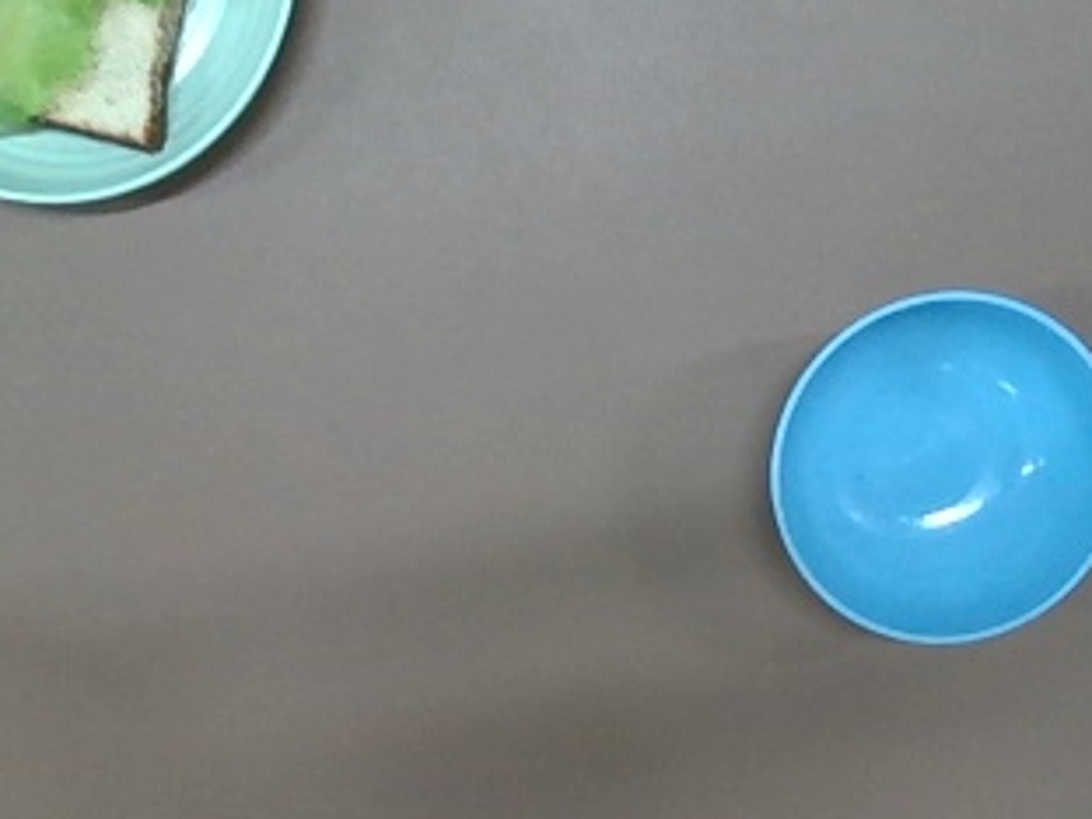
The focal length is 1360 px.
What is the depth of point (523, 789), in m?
0.598
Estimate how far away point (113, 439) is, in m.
0.565
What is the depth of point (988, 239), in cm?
53.9
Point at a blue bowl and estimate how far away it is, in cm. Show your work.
Position in the image: (950, 442)
Edge pixels: (948, 292), (948, 642)
Apparent size = 642 - 292 = 350 px
Actual size ≈ 13.6 cm
Depth = focal length × actual size / apparent size = 1360 × 13.6 / 350 = 52.8 cm
